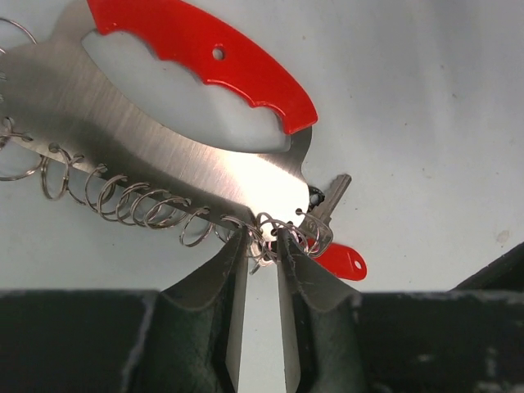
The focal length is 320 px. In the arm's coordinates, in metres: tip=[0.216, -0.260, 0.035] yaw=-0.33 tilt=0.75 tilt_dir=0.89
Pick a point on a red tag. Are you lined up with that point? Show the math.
Red tag: at (342, 261)
Spot straight below the gripper: (249, 225)
Offset right in the image ≈ 0.060 m
Offset up in the image ≈ -0.029 m
Image right, in the arm's axes = (cos(yaw), sin(yaw)) = (cos(-0.33), sin(-0.33)) = (0.946, -0.324)
Image up, in the arm's axes = (-sin(yaw), cos(yaw)) = (0.324, 0.946)
Move = offset right · image right + offset up · image up = 0.060 · (0.946, -0.324) + (-0.029) · (0.324, 0.946) = (0.047, -0.047) m
Goal = tip + move = (0.216, -0.260) + (0.047, -0.047) = (0.263, -0.307) m
Distance to move = √(0.047² + (-0.047)²) = 0.066 m
Lined up (within 0.02 m)? 0.066 ≥ 0.02, so no
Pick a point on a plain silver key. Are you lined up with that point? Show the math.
Plain silver key: at (330, 199)
Spot straight below the gripper: (249, 225)
Offset right in the image ≈ 0.051 m
Offset up in the image ≈ 0.010 m
Image right, in the arm's axes = (cos(yaw), sin(yaw)) = (cos(-0.33), sin(-0.33)) = (0.946, -0.324)
Image up, in the arm's axes = (-sin(yaw), cos(yaw)) = (0.324, 0.946)
Move = offset right · image right + offset up · image up = 0.051 · (0.946, -0.324) + 0.010 · (0.324, 0.946) = (0.051, -0.007) m
Goal = tip + move = (0.216, -0.260) + (0.051, -0.007) = (0.267, -0.267) m
Distance to move = √(0.051² + (-0.007)²) = 0.051 m
Lined up (within 0.02 m)? 0.051 ≥ 0.02, so no
